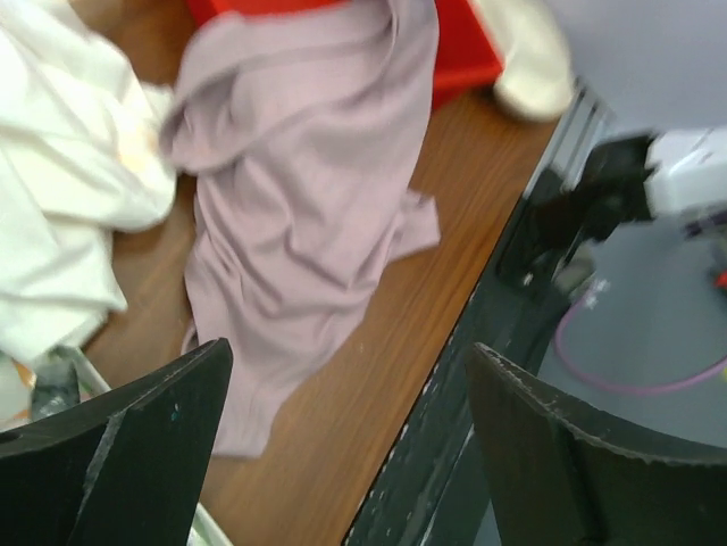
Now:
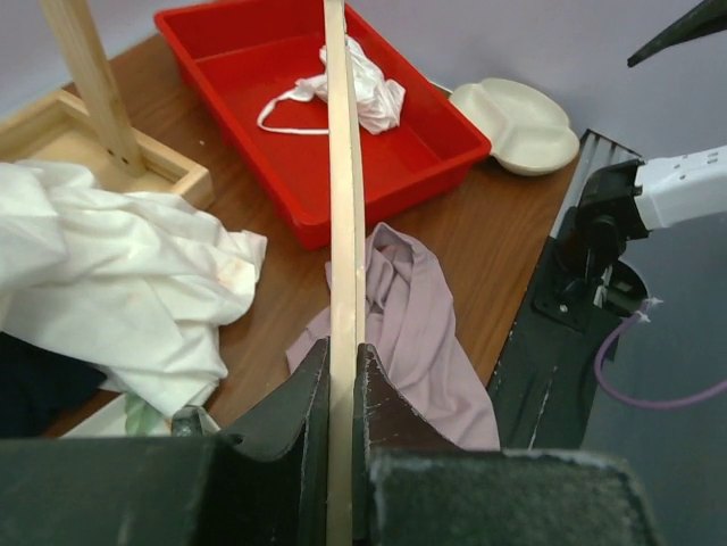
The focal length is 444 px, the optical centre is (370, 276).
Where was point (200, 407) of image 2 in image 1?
[76, 351]
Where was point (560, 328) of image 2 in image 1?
[519, 299]
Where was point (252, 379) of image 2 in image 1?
[158, 311]
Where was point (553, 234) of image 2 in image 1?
[527, 192]
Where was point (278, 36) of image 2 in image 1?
out of view
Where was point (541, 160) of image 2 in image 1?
[534, 103]
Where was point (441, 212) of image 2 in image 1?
hidden
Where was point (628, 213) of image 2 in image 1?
[636, 195]
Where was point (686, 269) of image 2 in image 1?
[629, 256]
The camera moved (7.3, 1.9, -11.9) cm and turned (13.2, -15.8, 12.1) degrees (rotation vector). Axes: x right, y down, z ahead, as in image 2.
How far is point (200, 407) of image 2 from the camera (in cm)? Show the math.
In image 1: (76, 351)
Lens distortion: small
Corrected for the turn = (76, 351) rotated by (-13.2, 15.8, -12.1) degrees = (243, 492)
Parallax in y = 492 - 407 = 85 px
Pixels from centre = 492 - 276 = 216 px
Depth = (focal length * move down - pixels from centre * move ahead) / parallax = (444 * 1.9 - 216 * (-11.9)) / 85 = (843.6 - (-2570.4)) / 85 = 3414 / 85 = 40.2 cm
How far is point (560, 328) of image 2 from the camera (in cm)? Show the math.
In image 1: (519, 299)
Lens distortion: small
Corrected for the turn = (519, 299) rotated by (-13.2, 15.8, -12.1) degrees = (695, 363)
Parallax in x = 695 - 560 = 135 px
Pixels from centre = 695 - 370 = 325 px
Depth = (focal length * move right - pixels from centre * move ahead) / parallax = (444 * 7.3 - 325 * (-11.9)) / 135 = (3241.2 - (-3867.5)) / 135 = 7108.7 / 135 = 52.7 cm
